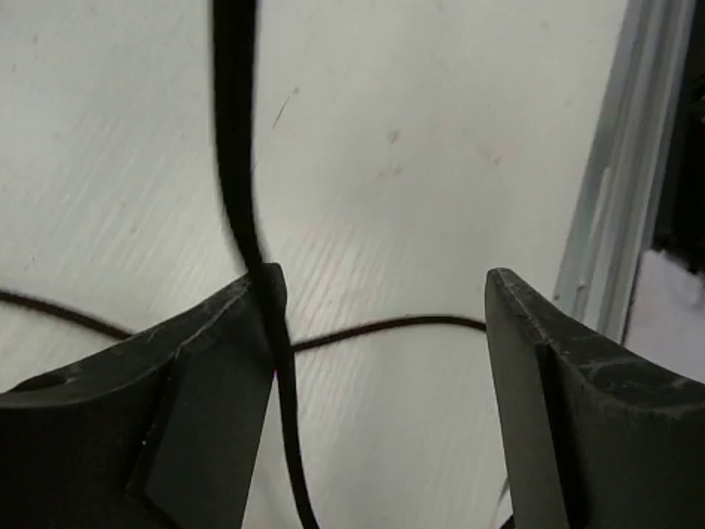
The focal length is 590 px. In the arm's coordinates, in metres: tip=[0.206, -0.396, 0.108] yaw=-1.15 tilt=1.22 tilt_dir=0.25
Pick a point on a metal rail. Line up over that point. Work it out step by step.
Metal rail: at (623, 180)
Where the gripper would land: (296, 316)
Error right in the picture ≈ 0.174 m
Error up in the picture ≈ 0.082 m
Picture right, in the arm's axes = (cos(yaw), sin(yaw)) = (cos(-1.15), sin(-1.15)) = (0.408, -0.913)
Picture up, in the arm's axes = (-sin(yaw), cos(yaw)) = (0.913, 0.408)
Move = error right × picture right + error up × picture up = 0.174 × (0.408, -0.913) + 0.082 × (0.913, 0.408) = (0.146, -0.125) m
New position = tip + move = (0.206, -0.396) + (0.146, -0.125) = (0.352, -0.521) m
Length of the move = √(0.146² + (-0.125)²) = 0.192 m
Lined up to begin with (within 0.02 m)? 0.192 ≥ 0.02, so no
